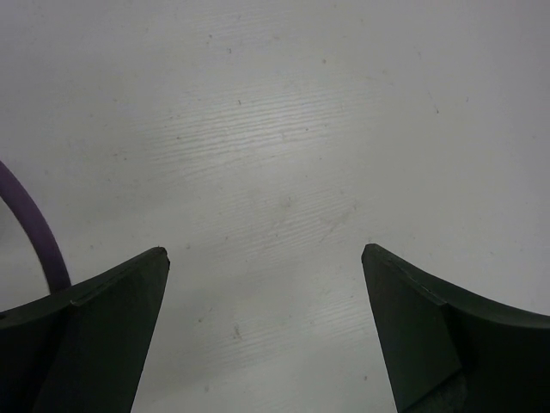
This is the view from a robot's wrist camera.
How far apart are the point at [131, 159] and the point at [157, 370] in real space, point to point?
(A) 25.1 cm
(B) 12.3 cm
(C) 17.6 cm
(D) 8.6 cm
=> C
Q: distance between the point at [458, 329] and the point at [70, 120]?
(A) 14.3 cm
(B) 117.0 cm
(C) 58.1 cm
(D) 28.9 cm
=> D
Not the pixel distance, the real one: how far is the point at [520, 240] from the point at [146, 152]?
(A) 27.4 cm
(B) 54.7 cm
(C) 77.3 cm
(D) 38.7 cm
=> D
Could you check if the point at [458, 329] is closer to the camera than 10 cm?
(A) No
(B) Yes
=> B
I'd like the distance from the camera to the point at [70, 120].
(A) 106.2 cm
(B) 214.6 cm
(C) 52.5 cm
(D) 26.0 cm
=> D
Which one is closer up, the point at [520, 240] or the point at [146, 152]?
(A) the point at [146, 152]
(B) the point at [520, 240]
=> A
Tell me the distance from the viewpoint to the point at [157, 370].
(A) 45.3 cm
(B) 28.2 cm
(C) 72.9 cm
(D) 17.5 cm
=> B
